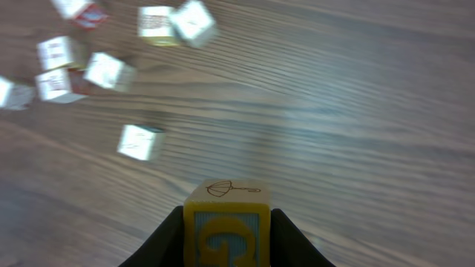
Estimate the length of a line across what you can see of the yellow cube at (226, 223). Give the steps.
Actual size ~ 2.9 cm
Edge pixels: (185, 223), (269, 223)
Apparent size = 269 - 185 = 84 px
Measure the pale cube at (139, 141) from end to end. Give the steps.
Actual size ~ 4.1 cm
Edge pixels: (121, 136), (160, 147)
Apparent size = sqrt((160 - 121)**2 + (147 - 136)**2) = 41 px
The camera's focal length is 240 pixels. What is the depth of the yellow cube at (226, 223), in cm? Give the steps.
Distance = focal length * actual size / apparent size = 240 * 2.9 / 84 = 8.3 cm
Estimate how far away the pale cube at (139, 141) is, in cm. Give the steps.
Distance = focal length * actual size / apparent size = 240 * 4.1 / 41 = 24.0 cm
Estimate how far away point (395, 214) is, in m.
0.24
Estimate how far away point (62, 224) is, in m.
0.29
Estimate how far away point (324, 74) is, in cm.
24.5
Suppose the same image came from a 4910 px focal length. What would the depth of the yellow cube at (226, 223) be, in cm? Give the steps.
Distance = focal length * actual size / apparent size = 4910 * 2.9 / 84 = 169.5 cm
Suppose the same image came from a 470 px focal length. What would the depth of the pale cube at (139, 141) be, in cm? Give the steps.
Distance = focal length * actual size / apparent size = 470 * 4.1 / 41 = 47.0 cm
